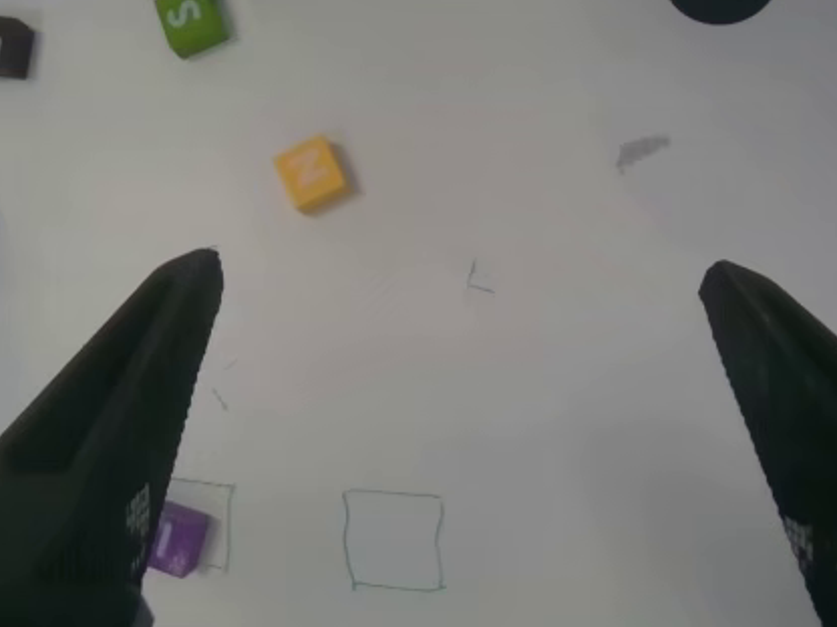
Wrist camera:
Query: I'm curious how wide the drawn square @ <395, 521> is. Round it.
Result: 5 centimetres
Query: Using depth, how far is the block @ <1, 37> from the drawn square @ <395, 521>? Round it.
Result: 34 centimetres
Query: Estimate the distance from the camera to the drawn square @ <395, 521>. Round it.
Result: 33 centimetres
